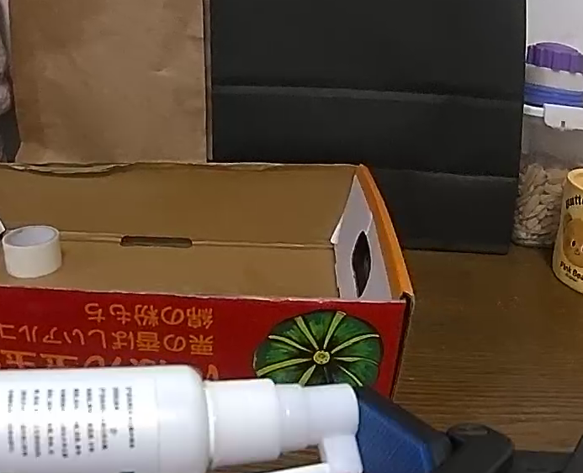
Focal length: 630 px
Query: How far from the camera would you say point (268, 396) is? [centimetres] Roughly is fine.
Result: Estimated at 13 centimetres.
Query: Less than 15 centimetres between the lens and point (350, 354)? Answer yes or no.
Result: no
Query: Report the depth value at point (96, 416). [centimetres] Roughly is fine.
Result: Point (96, 416) sits about 11 centimetres away.
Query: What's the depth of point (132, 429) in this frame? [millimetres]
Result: Close to 109 millimetres.
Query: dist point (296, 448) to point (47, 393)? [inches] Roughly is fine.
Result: Looks like 2 inches.
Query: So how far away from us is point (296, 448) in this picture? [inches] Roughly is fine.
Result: Maybe 5 inches.
